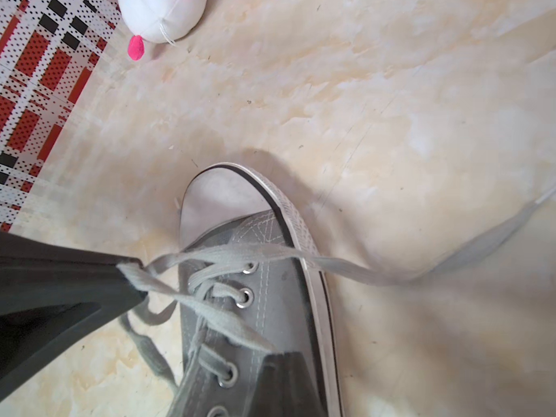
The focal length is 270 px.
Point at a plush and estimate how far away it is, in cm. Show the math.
Pixel: (163, 7)
Endpoints: (124, 20), (198, 20)
Apparent span = 198 - 124 = 74 px
True span ≈ 8.3 cm
Distance = focal length * true span / apparent span = 270 * 8.3 / 74 = 30.3 cm
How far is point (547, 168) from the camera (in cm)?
12.6
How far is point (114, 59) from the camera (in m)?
0.437
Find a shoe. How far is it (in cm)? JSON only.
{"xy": [250, 294], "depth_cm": 14.0}
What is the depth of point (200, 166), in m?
0.251
